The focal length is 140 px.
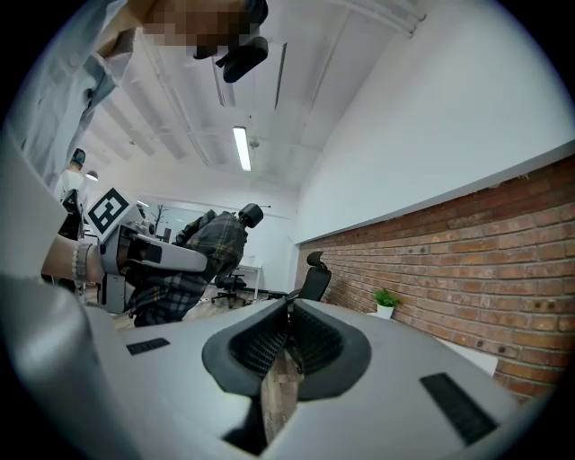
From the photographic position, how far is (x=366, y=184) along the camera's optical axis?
40.03 inches

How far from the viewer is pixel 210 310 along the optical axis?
1.982m

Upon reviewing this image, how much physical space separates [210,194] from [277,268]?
121.00 inches

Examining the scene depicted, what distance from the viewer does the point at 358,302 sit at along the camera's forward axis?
1053 millimetres

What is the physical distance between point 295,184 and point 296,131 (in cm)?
196.7

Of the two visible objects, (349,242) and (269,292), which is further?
(269,292)

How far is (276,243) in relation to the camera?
12.863 ft

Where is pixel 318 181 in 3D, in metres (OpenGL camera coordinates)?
(0.585, 0.931, -2.430)

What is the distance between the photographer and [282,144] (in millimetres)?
2562

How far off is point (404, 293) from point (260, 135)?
3192 millimetres

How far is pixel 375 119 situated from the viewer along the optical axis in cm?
85.1

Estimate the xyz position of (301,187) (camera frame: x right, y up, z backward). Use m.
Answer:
(0.439, 1.355, -4.127)

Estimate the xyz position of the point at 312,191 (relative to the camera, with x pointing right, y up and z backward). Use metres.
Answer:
(0.522, 0.813, -2.764)

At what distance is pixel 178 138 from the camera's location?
2707 mm

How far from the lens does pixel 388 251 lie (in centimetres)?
85.1

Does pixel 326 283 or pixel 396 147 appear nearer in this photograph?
pixel 396 147

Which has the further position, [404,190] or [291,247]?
[291,247]

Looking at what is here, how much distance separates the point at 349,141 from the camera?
136.3 centimetres

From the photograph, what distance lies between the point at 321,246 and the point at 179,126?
4.260 m

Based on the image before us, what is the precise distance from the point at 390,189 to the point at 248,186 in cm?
394.9

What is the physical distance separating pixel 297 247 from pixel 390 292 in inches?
124.01

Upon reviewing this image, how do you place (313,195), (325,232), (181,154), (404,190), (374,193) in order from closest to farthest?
(404,190) < (374,193) < (325,232) < (313,195) < (181,154)

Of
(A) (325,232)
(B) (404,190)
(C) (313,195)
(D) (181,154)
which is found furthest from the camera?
(D) (181,154)
